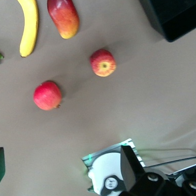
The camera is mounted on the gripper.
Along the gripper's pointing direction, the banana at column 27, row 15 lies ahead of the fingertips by 32.7 cm.
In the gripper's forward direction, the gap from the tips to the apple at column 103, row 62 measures 34.8 cm.
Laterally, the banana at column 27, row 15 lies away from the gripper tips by 10.8 cm left.
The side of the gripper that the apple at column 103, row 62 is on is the right.
